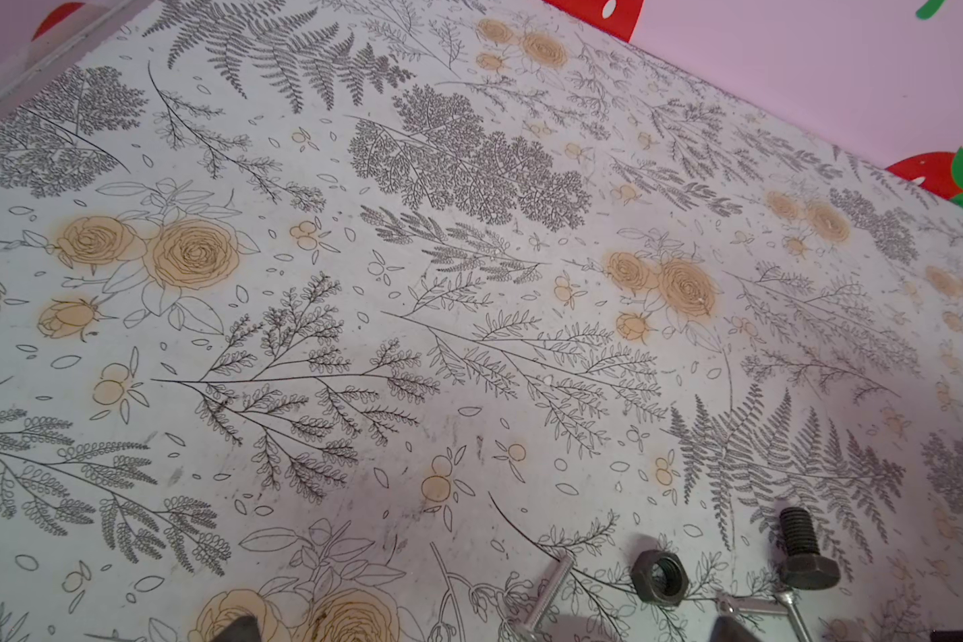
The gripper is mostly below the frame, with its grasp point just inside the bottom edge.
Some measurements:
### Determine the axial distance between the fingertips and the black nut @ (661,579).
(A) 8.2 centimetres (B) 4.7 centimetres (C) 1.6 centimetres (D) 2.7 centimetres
(A) 8.2 centimetres

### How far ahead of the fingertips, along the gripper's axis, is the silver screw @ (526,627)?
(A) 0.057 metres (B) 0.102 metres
(A) 0.057 metres

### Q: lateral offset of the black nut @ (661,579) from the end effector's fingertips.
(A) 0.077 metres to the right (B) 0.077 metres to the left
(A) 0.077 metres to the right

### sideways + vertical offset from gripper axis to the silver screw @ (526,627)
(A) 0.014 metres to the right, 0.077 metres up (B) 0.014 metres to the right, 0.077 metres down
(B) 0.014 metres to the right, 0.077 metres down

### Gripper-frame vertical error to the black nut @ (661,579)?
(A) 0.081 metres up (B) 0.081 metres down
(B) 0.081 metres down

